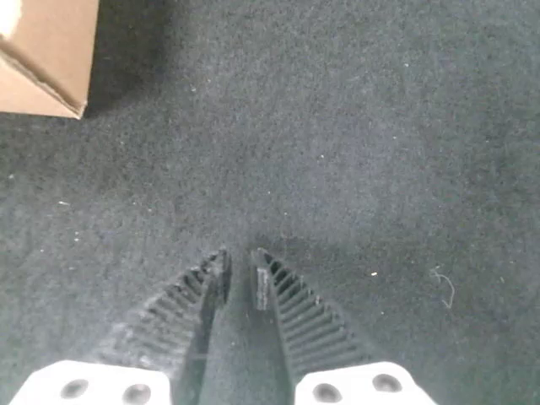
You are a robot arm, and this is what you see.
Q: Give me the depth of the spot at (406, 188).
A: Roughly 5.8 inches
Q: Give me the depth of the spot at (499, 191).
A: Roughly 5.9 inches
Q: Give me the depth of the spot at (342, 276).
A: Roughly 5.6 inches
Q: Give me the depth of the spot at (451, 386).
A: Roughly 5.6 inches
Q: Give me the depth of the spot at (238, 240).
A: Roughly 5.5 inches
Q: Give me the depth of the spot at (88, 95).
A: Roughly 5.6 inches
